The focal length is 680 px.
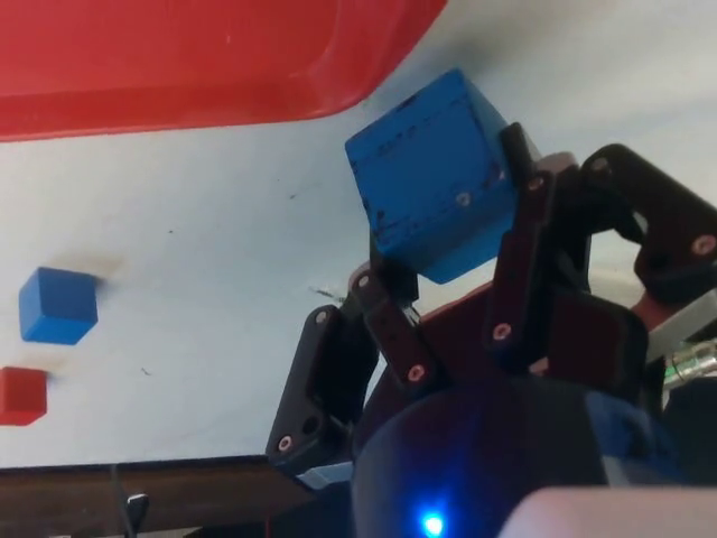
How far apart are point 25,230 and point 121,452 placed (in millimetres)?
398

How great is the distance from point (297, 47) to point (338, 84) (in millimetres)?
20

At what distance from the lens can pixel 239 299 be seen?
1.396ft

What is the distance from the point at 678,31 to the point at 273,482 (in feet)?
3.068

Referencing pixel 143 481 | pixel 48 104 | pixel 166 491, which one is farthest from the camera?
pixel 166 491

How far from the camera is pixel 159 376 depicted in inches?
20.09

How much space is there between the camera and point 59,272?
0.351 m

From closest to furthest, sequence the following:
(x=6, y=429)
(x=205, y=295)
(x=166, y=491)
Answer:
1. (x=205, y=295)
2. (x=6, y=429)
3. (x=166, y=491)

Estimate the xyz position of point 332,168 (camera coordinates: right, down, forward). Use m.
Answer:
(-0.014, -0.054, 0.324)

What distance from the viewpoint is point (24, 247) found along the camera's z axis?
1.078 ft

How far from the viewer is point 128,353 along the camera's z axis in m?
0.462

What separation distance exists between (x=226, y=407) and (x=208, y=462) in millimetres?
387

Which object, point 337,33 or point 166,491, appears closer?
point 337,33

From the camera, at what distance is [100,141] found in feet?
0.905

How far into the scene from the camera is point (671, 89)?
325 millimetres

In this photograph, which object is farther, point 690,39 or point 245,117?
point 690,39

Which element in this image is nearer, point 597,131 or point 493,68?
point 493,68

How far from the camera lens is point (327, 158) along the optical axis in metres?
0.316

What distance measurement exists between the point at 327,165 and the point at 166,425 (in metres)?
0.383

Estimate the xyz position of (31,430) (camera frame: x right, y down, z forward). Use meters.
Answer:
(-0.265, 0.120, 0.554)

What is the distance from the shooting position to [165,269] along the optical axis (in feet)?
1.226

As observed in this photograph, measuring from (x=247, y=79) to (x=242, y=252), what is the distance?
0.445 ft

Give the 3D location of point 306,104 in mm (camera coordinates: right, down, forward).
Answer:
(-21, -67, 261)
